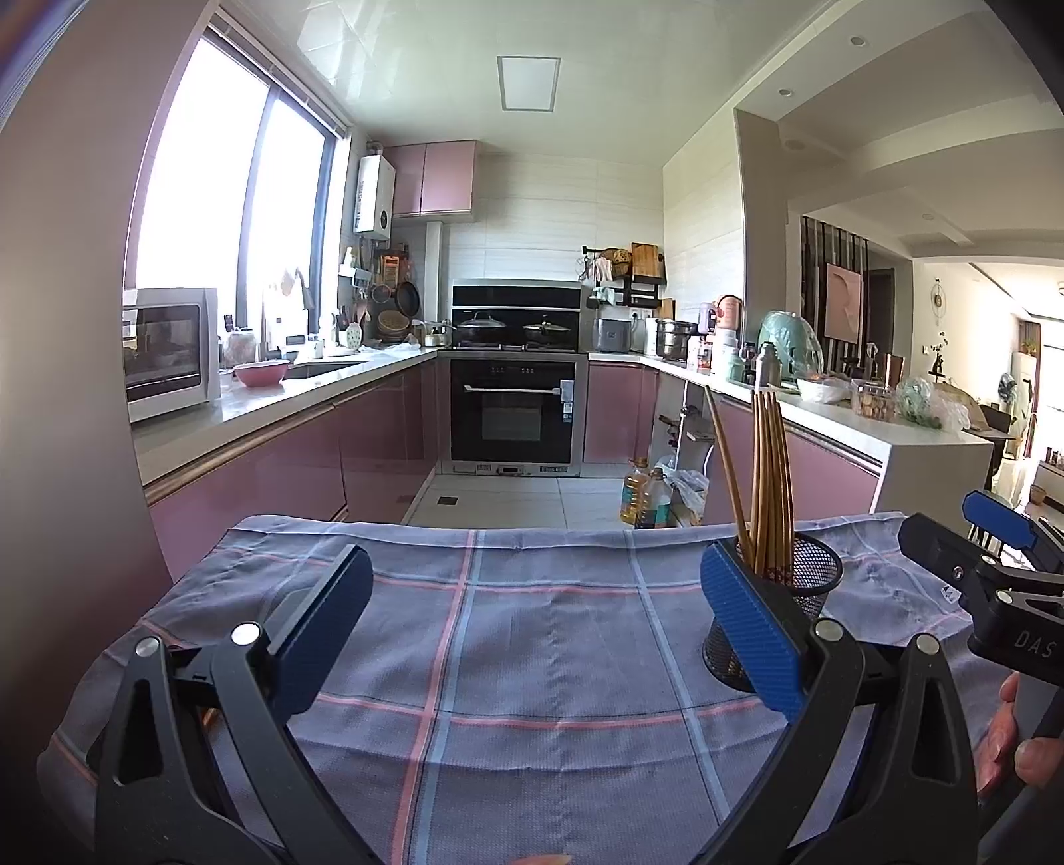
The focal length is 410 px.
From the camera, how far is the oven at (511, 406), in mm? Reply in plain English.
Measured from the camera, the oven at (511, 406) is 2521 mm away.
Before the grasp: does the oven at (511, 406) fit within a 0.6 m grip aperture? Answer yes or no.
No.
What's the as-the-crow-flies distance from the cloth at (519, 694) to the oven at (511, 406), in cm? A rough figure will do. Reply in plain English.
Taking depth into account, the cloth at (519, 694) and the oven at (511, 406) are 231 cm apart.
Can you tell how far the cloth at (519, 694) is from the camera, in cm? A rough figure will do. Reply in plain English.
Seen from the camera, the cloth at (519, 694) lies at a depth of 24 cm.
